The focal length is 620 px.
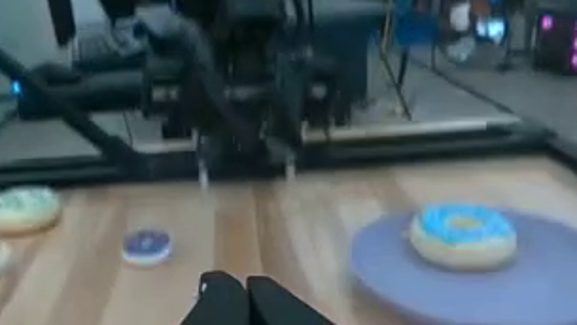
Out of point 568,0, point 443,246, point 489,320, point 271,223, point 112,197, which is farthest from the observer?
point 568,0

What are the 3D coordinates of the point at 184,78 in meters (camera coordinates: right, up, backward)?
(-0.091, 0.073, -0.528)

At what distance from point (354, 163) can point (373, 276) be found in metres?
0.29

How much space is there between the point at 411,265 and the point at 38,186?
474 millimetres

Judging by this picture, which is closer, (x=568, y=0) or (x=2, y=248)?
(x=2, y=248)

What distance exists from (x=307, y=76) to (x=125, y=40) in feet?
2.62

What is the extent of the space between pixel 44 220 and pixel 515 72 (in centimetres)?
416.1

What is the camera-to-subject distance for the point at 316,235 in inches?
23.85

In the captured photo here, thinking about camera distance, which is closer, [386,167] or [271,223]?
[271,223]

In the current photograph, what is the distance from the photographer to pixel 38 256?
0.57 meters

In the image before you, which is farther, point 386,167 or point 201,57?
point 386,167

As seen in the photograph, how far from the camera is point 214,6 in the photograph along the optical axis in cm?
57.7

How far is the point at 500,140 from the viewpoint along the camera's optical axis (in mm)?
810

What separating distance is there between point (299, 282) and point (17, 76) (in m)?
0.47

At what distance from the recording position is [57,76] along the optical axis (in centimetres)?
105.2

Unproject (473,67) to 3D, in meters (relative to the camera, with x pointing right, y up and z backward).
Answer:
(1.123, 0.588, -4.111)

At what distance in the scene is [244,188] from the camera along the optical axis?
0.73m

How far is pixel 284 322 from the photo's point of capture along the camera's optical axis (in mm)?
85

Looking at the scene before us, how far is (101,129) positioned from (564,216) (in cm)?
52.7

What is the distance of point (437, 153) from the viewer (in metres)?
0.80

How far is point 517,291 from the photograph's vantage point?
49.3 cm

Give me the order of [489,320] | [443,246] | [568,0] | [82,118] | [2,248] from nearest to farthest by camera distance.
[489,320]
[443,246]
[2,248]
[82,118]
[568,0]

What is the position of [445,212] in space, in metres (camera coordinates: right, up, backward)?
(0.133, -0.045, -0.563)
